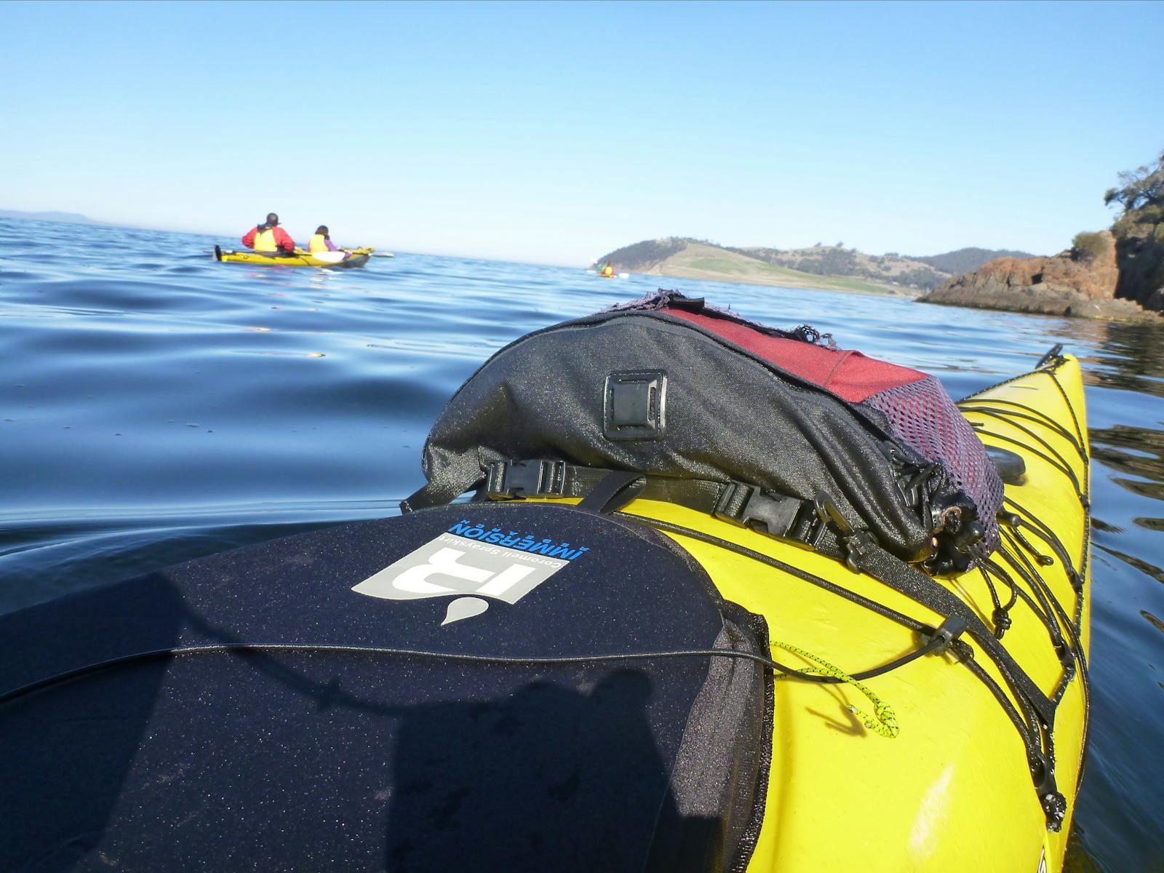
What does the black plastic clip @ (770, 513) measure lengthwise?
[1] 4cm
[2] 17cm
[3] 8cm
[3] 8cm
